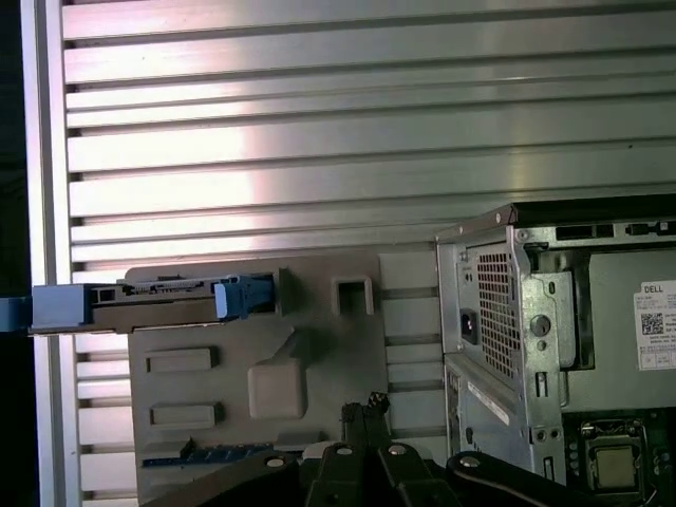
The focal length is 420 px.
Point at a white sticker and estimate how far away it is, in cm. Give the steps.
Location: (656, 300)
Endpoints: (654, 282), (654, 369)
Apparent span = 369 - 282 = 87 px
Actual span ≈ 4.2 cm
Depth = focal length × actual span / apparent span = 420 × 4.2 / 87 = 20.3 cm
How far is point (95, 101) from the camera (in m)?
0.369
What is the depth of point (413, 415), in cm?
35.5
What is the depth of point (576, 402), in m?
0.199
